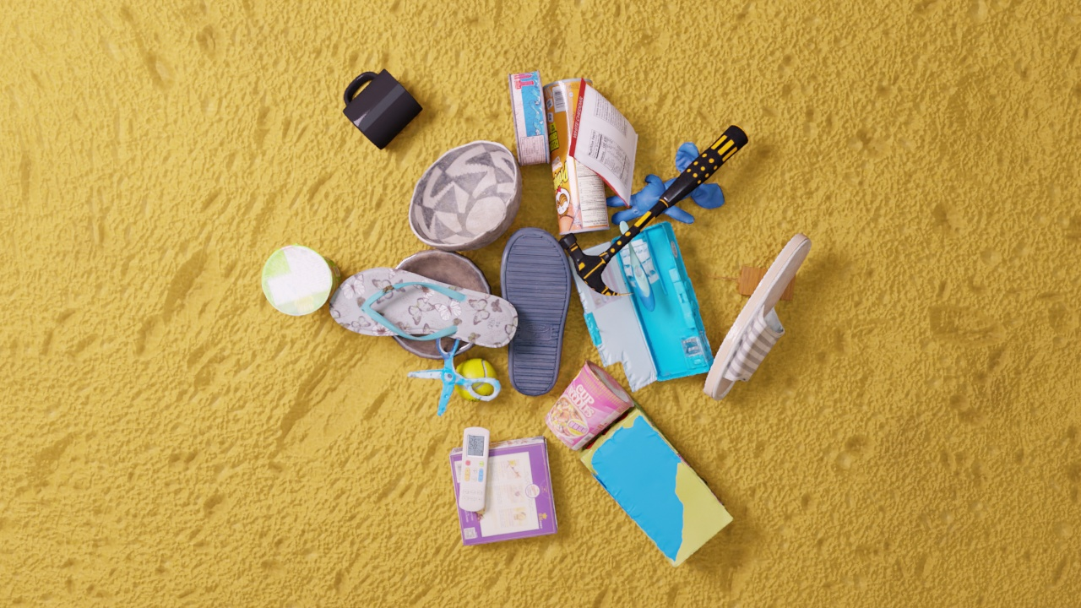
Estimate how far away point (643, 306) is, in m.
1.104
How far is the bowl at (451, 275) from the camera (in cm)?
114.7
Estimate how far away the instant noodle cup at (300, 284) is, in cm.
112.5
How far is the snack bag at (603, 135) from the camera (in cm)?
109.2
